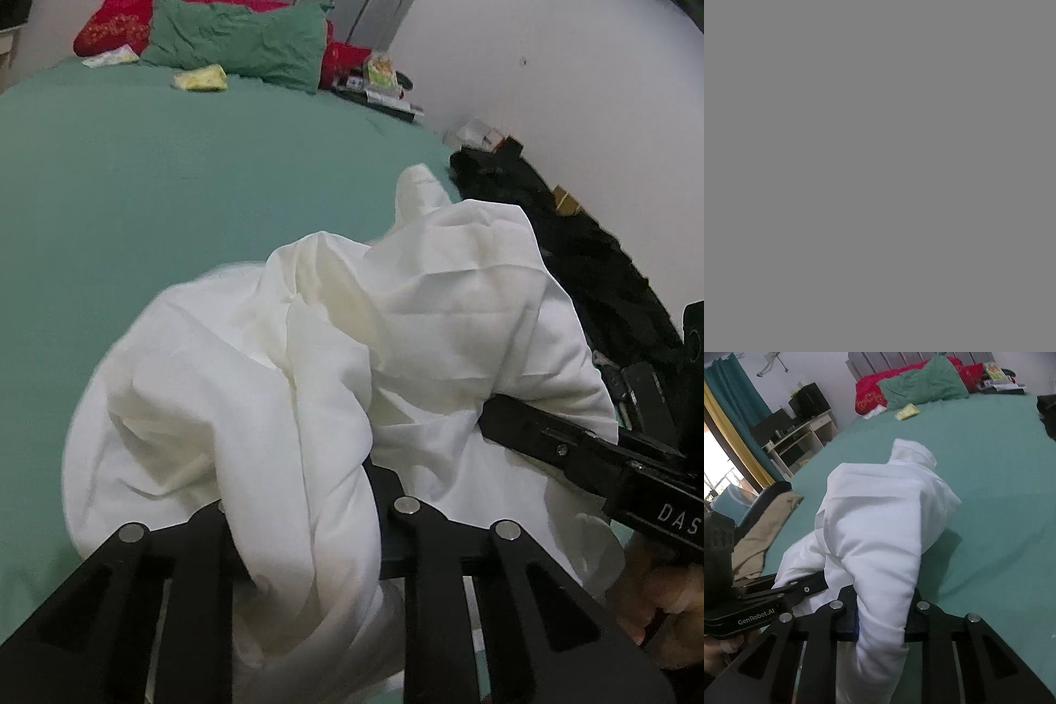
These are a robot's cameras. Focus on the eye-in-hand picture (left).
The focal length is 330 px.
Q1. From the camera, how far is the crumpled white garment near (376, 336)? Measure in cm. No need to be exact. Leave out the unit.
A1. 10

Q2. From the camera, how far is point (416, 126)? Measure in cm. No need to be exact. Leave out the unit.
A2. 109

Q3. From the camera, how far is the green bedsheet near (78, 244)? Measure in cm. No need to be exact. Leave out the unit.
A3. 17

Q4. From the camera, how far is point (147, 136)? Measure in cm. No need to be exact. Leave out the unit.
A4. 29

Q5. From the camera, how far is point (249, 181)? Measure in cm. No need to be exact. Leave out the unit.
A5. 30

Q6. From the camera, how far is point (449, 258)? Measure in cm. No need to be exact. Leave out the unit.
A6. 11

